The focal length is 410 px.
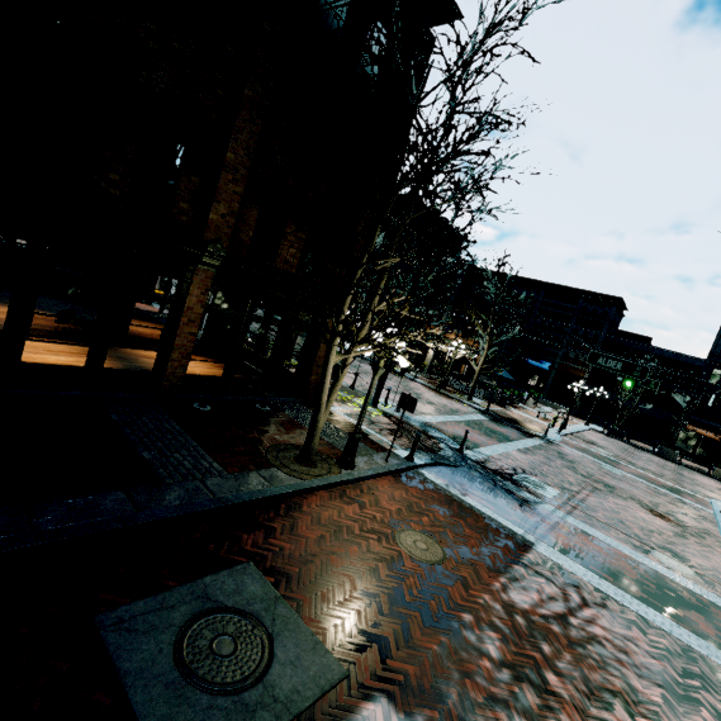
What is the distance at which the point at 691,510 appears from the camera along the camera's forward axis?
60.3 ft

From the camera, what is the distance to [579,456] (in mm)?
21905

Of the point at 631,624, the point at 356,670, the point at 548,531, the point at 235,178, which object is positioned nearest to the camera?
the point at 356,670

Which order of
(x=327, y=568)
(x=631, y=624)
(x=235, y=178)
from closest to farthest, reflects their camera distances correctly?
(x=327, y=568), (x=631, y=624), (x=235, y=178)

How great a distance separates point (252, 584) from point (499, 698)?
135 inches

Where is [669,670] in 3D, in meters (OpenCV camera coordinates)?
(5.07, 5.09, 6.80)

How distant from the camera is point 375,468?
418 inches

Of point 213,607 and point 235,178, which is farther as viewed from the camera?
point 235,178

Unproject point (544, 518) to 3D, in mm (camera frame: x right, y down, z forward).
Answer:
(5140, 4430, 11467)

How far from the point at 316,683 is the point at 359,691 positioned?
0.50 meters

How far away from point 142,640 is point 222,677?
36.7 inches

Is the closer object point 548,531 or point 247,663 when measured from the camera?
point 247,663

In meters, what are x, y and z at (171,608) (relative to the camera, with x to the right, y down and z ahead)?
(-2.21, 2.91, 4.83)

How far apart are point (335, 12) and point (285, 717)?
13.4 metres

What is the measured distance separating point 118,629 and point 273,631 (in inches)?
66.3

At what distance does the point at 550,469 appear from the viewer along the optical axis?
17.2 meters

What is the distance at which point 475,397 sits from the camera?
30.3 m

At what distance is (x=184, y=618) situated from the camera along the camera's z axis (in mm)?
4759

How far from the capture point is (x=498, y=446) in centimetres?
1805

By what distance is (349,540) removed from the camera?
737 cm

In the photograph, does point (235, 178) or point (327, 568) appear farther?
point (235, 178)

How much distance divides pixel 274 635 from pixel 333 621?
872 millimetres

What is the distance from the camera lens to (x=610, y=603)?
324 inches
